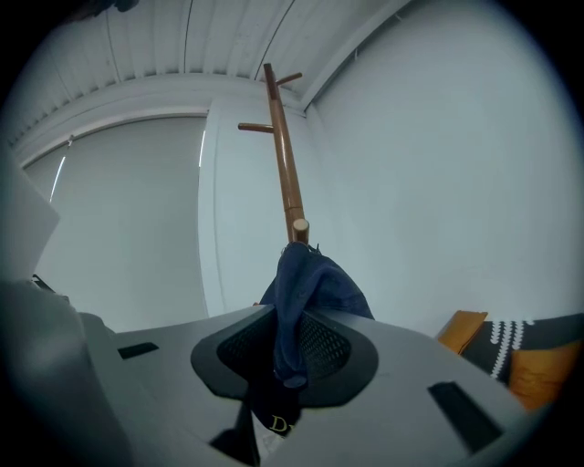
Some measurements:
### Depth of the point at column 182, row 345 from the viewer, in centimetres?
roughly 4.2 centimetres

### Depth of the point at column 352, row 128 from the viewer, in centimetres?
roughly 83.4 centimetres

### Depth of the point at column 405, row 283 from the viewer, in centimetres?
roughly 63.9 centimetres

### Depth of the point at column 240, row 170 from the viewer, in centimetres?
roughly 80.7 centimetres

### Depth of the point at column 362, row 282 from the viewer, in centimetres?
roughly 89.9 centimetres

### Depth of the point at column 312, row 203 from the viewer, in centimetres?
roughly 100.2 centimetres

